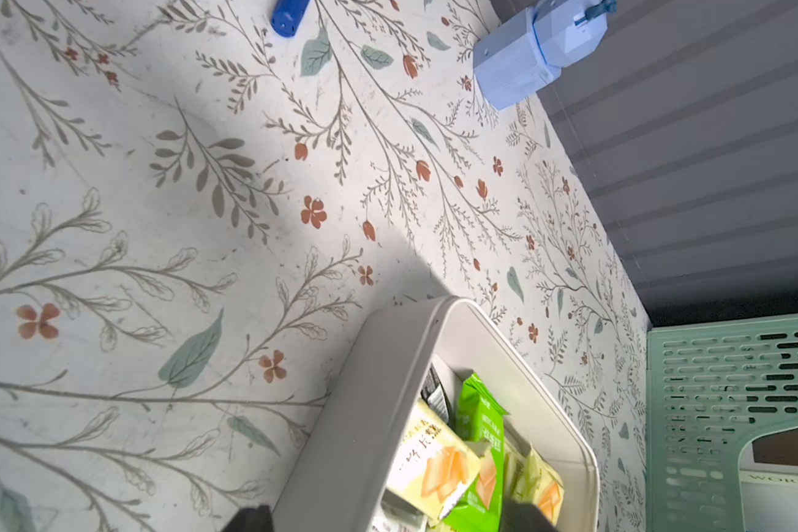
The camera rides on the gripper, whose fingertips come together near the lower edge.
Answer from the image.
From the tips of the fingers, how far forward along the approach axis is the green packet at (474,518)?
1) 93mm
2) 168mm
1

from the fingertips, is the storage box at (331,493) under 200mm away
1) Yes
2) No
1

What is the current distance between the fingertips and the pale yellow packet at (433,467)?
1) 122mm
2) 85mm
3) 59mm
1

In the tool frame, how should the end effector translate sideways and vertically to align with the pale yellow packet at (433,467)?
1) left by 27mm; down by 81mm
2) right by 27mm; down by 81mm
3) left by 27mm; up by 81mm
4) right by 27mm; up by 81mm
2

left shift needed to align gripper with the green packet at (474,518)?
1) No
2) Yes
1

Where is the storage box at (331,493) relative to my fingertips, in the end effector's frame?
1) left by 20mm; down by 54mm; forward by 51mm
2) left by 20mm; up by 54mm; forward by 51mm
1

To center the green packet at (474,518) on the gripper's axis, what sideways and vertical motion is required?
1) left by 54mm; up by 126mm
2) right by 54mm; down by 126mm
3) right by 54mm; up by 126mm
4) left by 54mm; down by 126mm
2

